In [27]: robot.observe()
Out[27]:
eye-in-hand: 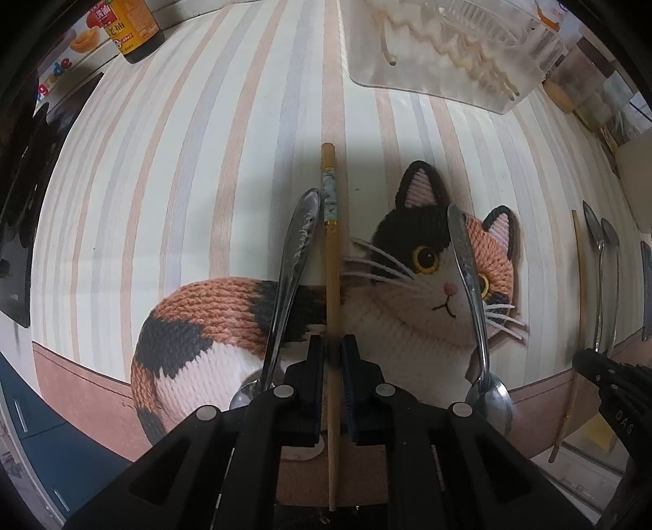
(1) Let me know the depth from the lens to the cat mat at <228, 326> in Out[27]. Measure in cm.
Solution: Roughly 12.9 centimetres from the viewpoint.
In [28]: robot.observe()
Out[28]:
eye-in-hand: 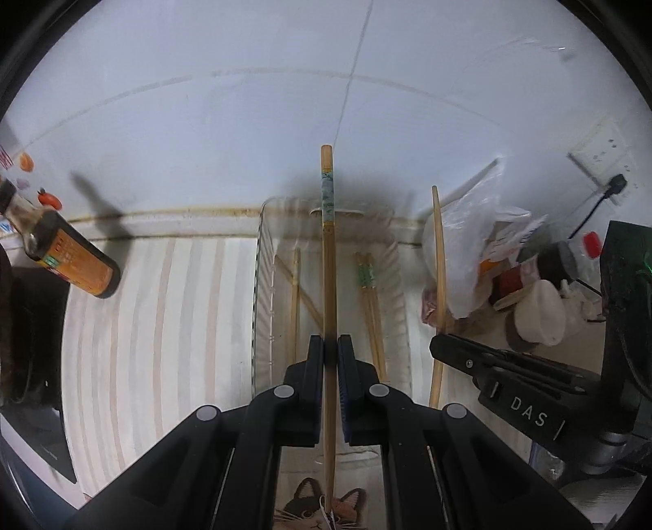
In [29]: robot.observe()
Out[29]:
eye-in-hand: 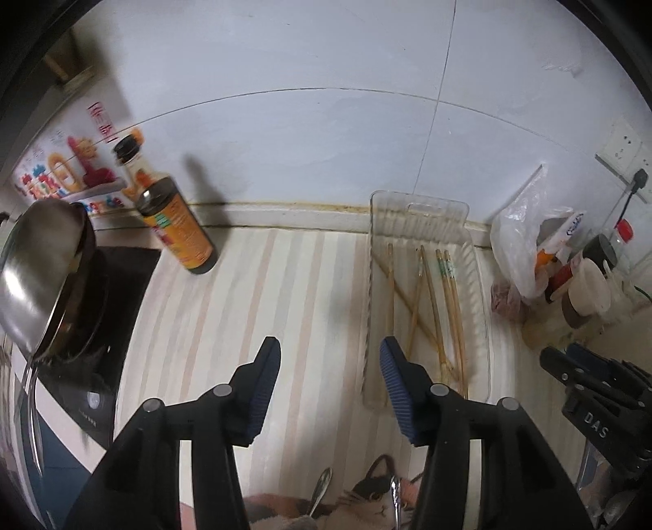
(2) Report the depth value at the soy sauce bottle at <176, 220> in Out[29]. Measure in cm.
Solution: 27.2 centimetres from the camera.
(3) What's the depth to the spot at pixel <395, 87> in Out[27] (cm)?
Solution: Depth: 14.5 centimetres.
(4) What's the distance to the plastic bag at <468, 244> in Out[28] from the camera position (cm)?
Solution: It's roughly 22.8 centimetres from the lens.
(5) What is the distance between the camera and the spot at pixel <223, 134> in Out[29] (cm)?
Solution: That's 26.6 centimetres.
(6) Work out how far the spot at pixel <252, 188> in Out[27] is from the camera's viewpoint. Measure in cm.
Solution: Roughly 13.8 centimetres.
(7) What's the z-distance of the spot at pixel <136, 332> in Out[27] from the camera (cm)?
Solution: 12.9 centimetres from the camera.
